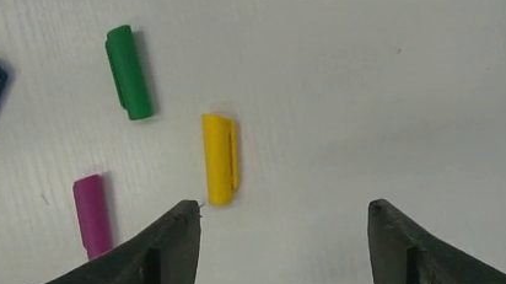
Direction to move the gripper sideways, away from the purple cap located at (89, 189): right.
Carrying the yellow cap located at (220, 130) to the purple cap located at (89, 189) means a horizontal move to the left in the frame.
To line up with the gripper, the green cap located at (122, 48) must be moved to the right in this image.
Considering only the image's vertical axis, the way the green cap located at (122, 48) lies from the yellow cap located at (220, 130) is up.
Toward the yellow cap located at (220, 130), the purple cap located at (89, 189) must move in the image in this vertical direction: up.
